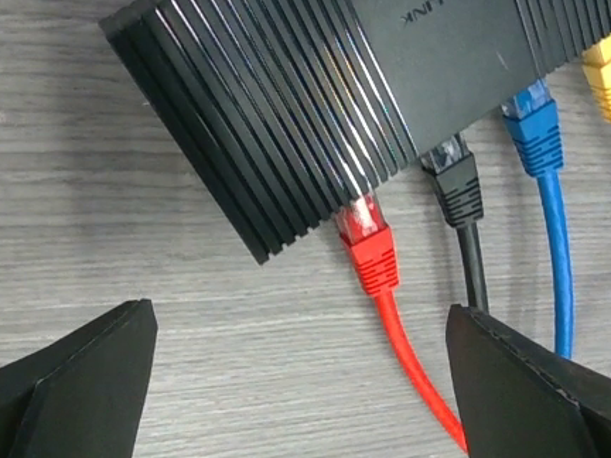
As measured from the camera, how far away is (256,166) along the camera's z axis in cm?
14.5

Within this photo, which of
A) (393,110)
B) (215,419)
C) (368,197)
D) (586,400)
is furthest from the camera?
(215,419)

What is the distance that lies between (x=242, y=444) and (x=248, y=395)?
0.069 feet

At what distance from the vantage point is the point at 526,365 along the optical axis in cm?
9.8

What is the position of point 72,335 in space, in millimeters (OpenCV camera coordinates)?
(-45, 21, 117)

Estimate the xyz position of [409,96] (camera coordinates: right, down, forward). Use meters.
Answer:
(0.026, -0.033, 0.151)

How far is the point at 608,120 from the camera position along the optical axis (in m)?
0.191

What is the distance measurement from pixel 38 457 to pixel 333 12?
0.105m

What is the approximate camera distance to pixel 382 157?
155 millimetres

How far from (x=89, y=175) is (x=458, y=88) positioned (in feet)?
0.321

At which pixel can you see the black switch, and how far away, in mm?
[403, 26], 144 mm

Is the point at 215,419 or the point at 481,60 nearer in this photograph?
the point at 481,60

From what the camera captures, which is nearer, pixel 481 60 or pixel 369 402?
pixel 481 60

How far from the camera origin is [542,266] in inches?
8.83

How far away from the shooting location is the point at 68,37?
146 millimetres

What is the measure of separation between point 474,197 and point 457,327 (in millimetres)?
55

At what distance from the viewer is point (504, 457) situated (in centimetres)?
10.6

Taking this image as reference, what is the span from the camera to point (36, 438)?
85mm
